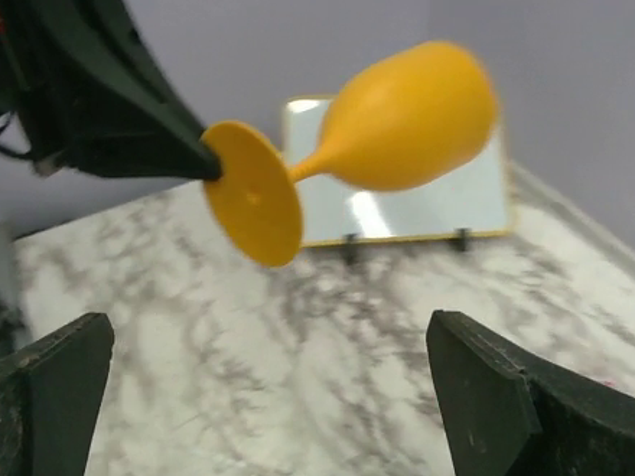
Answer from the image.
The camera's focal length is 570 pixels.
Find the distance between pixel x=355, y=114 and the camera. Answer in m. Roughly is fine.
0.30 m

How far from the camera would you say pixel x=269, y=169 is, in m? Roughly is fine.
0.25 m

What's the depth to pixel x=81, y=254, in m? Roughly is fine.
0.78 m

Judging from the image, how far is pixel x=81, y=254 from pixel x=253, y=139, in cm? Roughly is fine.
61 cm

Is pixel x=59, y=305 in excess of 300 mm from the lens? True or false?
true

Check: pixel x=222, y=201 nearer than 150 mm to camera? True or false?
false

